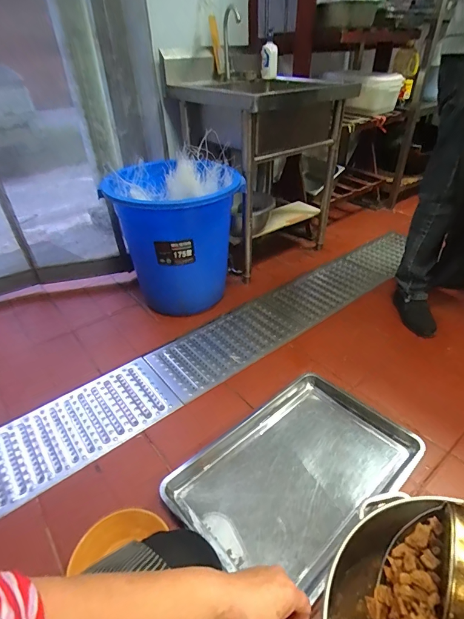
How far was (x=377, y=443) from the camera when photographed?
0.960 m

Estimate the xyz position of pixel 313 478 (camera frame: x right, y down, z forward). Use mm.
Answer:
(203, 420, 889)

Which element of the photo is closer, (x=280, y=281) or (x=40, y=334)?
(x=40, y=334)

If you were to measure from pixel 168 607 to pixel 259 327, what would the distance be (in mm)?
1092

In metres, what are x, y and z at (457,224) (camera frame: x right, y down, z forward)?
(0.790, -0.298, 1.252)

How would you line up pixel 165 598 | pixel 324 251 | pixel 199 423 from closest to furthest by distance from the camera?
pixel 165 598 < pixel 199 423 < pixel 324 251

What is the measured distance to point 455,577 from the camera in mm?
334

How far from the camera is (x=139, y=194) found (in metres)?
1.361

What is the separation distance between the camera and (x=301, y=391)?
1.097 m

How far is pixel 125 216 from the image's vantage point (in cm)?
127.1

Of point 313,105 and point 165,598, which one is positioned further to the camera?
point 313,105

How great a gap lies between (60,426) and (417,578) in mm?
959

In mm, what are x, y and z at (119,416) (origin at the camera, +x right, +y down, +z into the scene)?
(-338, 320, 1069)

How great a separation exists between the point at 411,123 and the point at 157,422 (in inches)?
83.11

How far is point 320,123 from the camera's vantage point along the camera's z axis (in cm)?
150.9

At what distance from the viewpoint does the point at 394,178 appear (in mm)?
2224

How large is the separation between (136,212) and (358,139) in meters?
1.848

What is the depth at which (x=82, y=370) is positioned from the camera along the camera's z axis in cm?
129.2

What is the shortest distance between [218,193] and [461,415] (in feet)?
3.282

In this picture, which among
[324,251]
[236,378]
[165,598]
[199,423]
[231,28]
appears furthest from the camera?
[324,251]

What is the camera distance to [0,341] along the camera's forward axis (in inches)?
51.09

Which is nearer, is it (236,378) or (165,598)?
(165,598)

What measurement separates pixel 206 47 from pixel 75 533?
1.950 m
